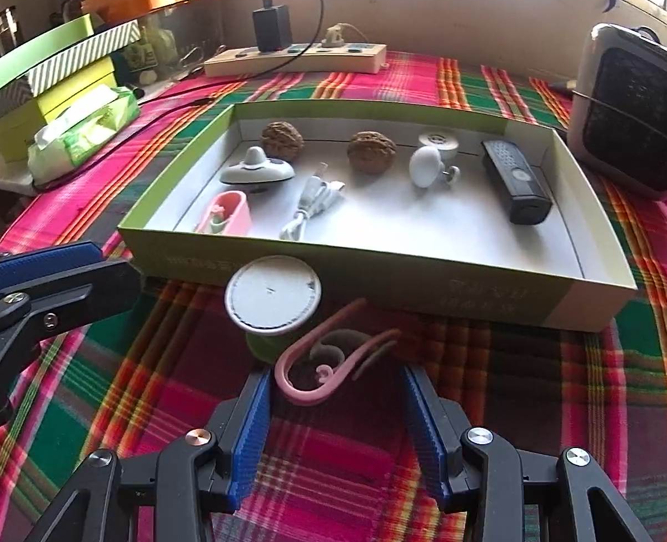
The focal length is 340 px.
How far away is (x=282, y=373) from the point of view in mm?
112

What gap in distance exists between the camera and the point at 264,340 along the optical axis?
0.12m

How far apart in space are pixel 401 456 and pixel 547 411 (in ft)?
0.21

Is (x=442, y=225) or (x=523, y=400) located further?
(x=442, y=225)

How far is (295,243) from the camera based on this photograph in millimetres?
125

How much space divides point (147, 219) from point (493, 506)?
0.19 meters

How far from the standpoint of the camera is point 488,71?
397 mm

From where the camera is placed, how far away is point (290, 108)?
231 millimetres

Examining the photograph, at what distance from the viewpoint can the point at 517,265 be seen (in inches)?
6.24

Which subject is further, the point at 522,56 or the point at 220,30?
the point at 220,30

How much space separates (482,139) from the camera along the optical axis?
21.3cm

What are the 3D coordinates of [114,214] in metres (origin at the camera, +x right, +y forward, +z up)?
(-0.163, 0.216, 0.044)

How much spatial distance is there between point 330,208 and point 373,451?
0.430ft

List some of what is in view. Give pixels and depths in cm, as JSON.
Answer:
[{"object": "cardboard tray", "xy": [504, 295], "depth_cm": 12.2}]

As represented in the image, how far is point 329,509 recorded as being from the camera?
97 mm

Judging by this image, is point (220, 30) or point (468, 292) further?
point (220, 30)

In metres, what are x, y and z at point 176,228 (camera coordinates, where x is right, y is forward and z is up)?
(-0.095, 0.191, 0.027)

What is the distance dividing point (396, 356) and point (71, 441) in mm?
156
